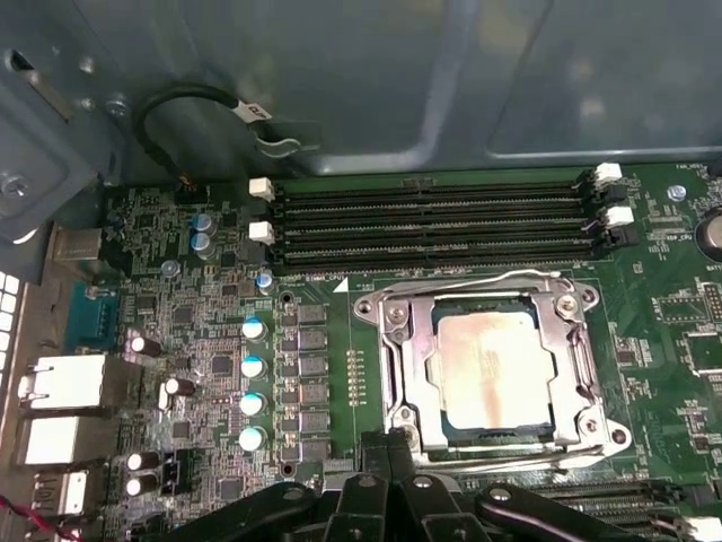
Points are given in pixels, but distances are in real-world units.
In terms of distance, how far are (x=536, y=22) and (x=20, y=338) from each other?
0.629 ft

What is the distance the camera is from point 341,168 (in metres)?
0.206

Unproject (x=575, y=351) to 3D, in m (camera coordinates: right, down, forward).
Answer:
(0.085, 0.030, 0.175)

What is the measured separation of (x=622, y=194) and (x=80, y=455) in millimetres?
223

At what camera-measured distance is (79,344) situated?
6.77 inches

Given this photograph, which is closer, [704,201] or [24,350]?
[24,350]

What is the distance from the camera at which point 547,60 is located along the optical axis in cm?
14.8

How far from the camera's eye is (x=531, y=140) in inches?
7.52

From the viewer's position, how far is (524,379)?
16.9 centimetres

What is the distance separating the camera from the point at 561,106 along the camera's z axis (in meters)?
0.171

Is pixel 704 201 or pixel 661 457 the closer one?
pixel 661 457

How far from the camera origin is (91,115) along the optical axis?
0.145 meters

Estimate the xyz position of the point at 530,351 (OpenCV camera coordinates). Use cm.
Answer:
(6.6, 2.9, 17.2)

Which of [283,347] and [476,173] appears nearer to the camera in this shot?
[283,347]

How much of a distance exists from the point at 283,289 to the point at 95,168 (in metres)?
0.081

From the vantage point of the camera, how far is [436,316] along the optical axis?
181 mm

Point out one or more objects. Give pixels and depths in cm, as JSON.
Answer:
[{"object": "cpu", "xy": [494, 367], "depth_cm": 17.0}]

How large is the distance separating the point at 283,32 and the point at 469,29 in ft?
0.185
